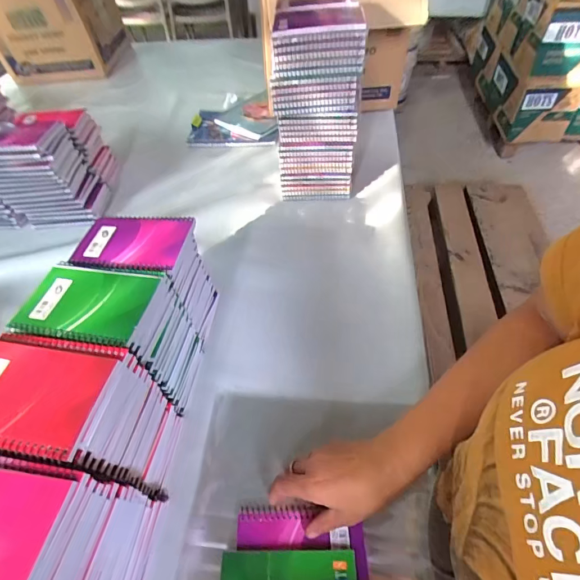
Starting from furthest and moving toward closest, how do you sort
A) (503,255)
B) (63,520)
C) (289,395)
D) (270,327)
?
(503,255) > (270,327) > (289,395) > (63,520)

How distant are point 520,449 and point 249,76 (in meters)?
1.29

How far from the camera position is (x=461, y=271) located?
1386 mm

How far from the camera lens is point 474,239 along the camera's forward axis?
1.47 meters

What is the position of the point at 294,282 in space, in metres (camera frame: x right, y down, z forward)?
(0.007, -0.011, 0.582)

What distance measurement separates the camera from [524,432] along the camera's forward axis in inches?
8.45

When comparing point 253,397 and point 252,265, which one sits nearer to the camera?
point 253,397

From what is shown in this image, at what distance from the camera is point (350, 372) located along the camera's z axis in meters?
0.49

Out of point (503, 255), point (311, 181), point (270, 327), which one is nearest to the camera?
point (270, 327)

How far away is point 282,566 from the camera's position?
35.7 cm

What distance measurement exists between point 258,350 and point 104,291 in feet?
0.72

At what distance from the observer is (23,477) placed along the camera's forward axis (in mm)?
257

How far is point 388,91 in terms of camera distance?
32.24 inches

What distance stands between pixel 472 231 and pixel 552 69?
819 millimetres

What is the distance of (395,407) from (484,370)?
0.15 meters

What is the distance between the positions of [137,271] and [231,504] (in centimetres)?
27.5

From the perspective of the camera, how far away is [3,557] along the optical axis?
22.9cm

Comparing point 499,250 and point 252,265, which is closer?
point 252,265

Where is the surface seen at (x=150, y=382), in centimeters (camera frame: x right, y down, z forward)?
(-13.9, 9.2, 36.3)

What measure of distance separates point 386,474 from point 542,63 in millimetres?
1898

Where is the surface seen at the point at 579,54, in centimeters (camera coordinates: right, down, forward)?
(121.7, -99.2, 153.4)

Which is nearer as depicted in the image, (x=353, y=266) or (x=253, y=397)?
(x=253, y=397)

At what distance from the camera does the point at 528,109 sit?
1.70m
